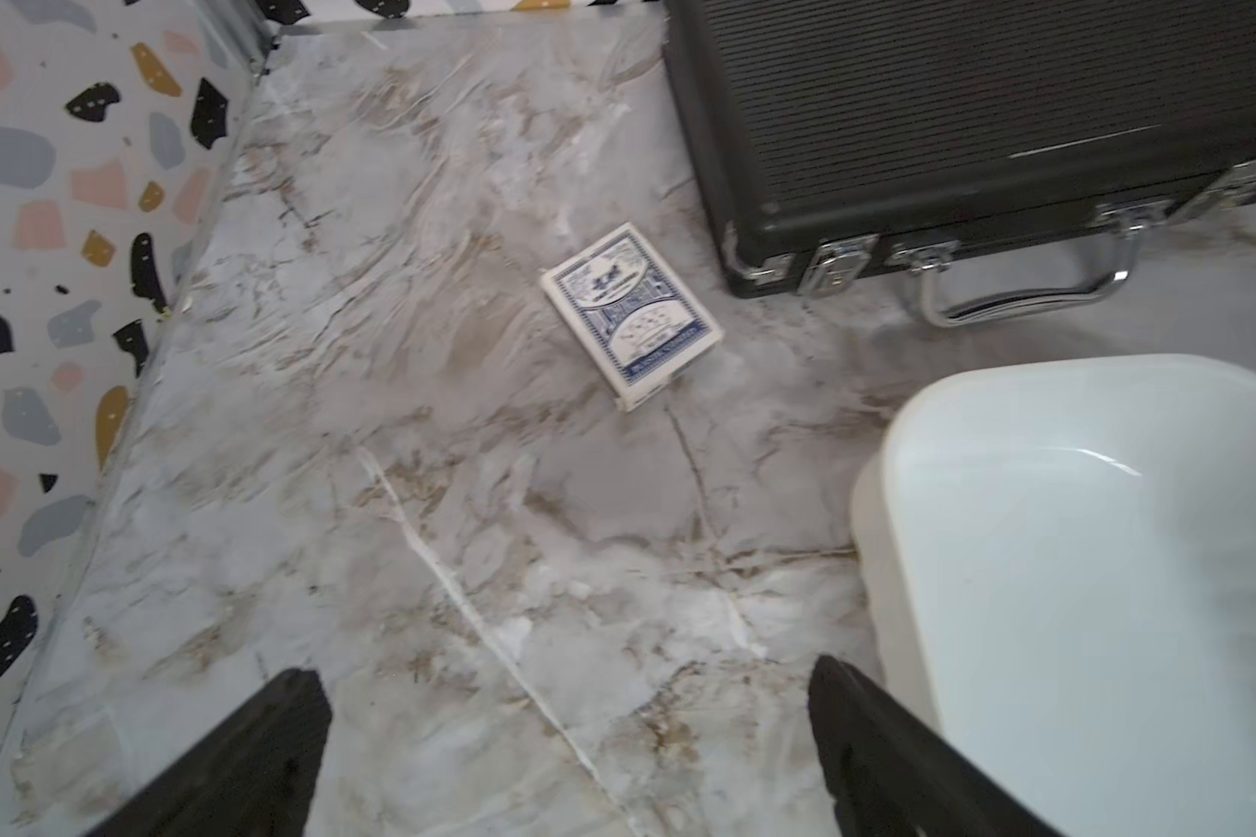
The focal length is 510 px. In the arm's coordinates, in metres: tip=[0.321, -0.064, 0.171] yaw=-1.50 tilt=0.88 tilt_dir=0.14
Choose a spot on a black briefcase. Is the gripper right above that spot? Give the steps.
Black briefcase: at (940, 98)
Going straight down, the gripper lands at: (600, 656)
Error right in the image ≈ 0.184 m
Error up in the image ≈ 0.242 m
Image right, in the arm's axes = (cos(yaw), sin(yaw)) = (cos(-1.50), sin(-1.50)) = (0.071, -0.997)
Image up, in the arm's axes = (-sin(yaw), cos(yaw)) = (0.997, 0.071)
Move = error right × image right + error up × image up = 0.184 × (0.071, -0.997) + 0.242 × (0.997, 0.071) = (0.254, -0.166) m
Goal = tip + move = (0.321, -0.064) + (0.254, -0.166) = (0.575, -0.230) m
Distance to move = √(0.254² + (-0.166)²) = 0.303 m
Lined up (within 0.02 m)? 0.303 ≥ 0.02, so no
